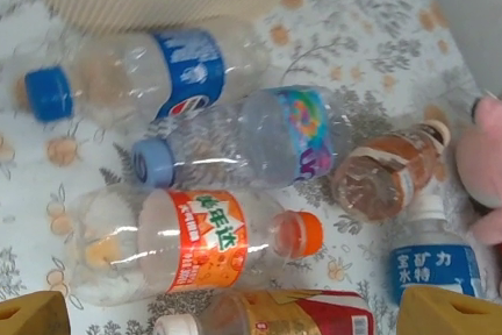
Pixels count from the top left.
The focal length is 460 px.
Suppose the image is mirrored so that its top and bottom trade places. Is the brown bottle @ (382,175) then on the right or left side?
right
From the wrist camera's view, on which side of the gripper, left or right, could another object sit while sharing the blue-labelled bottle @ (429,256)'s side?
right
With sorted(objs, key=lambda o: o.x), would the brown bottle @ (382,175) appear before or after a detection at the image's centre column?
after
